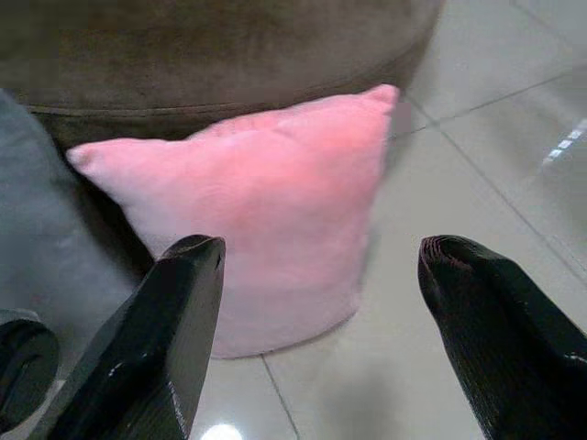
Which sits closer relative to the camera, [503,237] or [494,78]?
[503,237]

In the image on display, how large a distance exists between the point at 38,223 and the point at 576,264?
835 millimetres

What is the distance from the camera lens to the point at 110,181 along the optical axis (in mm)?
302

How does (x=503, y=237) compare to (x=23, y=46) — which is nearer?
(x=23, y=46)

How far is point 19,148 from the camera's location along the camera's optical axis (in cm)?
31.2

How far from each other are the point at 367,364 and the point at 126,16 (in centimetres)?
53.8

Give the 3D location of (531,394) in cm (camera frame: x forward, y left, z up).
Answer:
(6.2, -4.0, -3.0)

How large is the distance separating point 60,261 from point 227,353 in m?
0.24

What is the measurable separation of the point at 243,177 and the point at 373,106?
5.22 inches

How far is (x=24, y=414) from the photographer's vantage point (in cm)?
30.0

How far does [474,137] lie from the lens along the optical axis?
0.82m

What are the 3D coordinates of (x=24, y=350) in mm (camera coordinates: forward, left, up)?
(296, 211, -106)

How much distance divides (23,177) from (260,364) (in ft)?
1.30

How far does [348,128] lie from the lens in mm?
323

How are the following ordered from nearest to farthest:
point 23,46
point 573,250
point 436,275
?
1. point 436,275
2. point 23,46
3. point 573,250

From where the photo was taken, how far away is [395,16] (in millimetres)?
408

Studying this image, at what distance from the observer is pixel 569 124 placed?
849 mm

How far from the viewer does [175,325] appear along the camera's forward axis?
0.06 metres

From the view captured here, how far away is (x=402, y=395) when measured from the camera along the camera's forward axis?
1.792 feet

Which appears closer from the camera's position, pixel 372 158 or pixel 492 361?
pixel 492 361

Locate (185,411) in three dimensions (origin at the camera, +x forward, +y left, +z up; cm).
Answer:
(6.9, 2.0, -3.6)

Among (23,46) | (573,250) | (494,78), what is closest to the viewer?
(23,46)

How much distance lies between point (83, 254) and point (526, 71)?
1.05m
